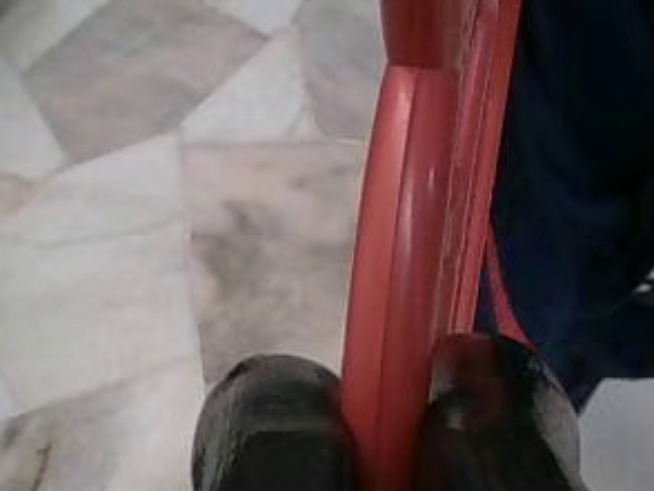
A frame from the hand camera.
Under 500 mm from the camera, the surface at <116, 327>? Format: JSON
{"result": false}
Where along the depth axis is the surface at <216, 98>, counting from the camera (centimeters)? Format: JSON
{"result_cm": 109}
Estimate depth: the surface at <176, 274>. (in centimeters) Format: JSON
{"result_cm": 100}
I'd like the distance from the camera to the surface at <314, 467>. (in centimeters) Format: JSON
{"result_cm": 7}
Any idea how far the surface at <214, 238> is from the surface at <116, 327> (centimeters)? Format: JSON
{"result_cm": 15}
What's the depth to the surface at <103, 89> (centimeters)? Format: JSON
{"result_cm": 116}
